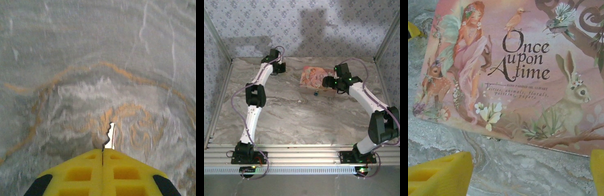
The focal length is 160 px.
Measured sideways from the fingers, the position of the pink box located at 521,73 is 9 millimetres to the left.
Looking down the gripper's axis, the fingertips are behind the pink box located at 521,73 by 98 millimetres.
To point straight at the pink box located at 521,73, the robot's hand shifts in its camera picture up.
